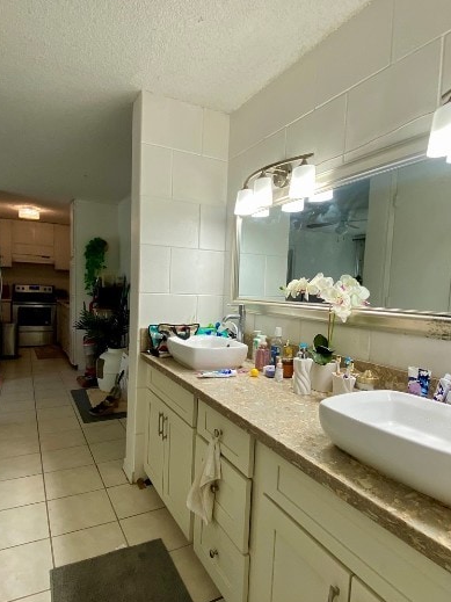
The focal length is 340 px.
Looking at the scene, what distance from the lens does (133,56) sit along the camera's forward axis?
1.70 meters

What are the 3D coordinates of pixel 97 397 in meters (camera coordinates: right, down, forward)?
(-1.37, 1.04, 3.52)

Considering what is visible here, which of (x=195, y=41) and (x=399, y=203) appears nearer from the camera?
(x=399, y=203)

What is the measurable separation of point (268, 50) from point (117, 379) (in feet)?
10.2

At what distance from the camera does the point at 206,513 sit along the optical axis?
1.22m

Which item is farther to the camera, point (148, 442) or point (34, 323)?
point (34, 323)

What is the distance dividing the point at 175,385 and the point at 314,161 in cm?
122

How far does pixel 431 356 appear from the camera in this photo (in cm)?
116

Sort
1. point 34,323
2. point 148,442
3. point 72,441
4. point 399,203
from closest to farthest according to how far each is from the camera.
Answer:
point 399,203
point 148,442
point 72,441
point 34,323

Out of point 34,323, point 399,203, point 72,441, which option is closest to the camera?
point 399,203

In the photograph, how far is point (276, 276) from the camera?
1886 millimetres

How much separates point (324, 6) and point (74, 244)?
392 cm

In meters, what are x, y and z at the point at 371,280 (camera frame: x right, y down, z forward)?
(0.57, -0.08, 1.36)

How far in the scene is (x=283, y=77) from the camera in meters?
1.81

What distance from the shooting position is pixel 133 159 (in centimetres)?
205

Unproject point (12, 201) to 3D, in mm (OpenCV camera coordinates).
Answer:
(-2924, -1343, 4572)

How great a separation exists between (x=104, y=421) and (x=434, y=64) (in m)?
3.12

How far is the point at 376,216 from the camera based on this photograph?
1.38 metres

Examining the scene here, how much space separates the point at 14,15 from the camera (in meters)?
1.45

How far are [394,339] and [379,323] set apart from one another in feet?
0.26

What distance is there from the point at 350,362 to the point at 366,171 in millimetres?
751

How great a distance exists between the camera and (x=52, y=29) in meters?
1.52

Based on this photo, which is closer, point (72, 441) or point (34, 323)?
point (72, 441)
